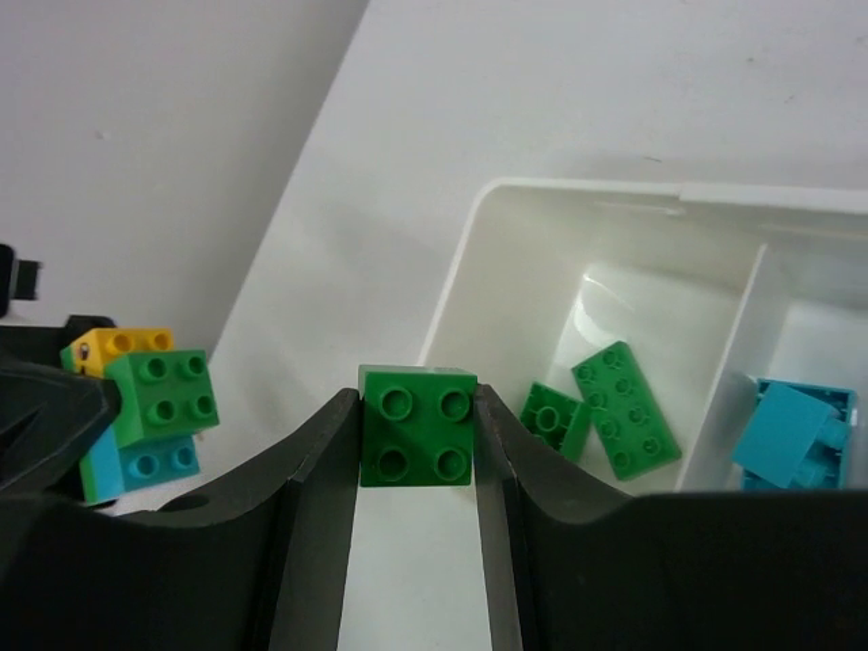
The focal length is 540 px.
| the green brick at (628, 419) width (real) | 31 mm |
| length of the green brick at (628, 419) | 63 mm |
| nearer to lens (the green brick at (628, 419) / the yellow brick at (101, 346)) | the yellow brick |
